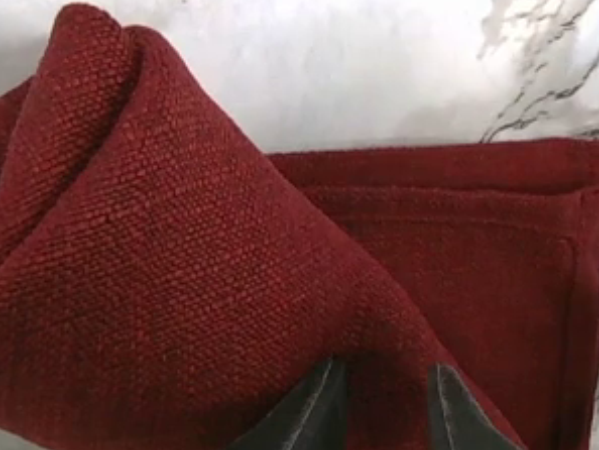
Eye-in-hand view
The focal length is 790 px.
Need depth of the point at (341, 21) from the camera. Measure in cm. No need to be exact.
Looks like 16 centimeters.
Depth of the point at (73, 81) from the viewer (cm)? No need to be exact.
Roughly 12 centimeters.
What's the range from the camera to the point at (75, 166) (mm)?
I'd estimate 118 millimeters.
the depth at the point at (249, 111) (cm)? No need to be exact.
Estimated at 15 centimeters.
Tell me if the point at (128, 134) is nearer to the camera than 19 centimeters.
yep
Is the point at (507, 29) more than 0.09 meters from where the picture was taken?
yep
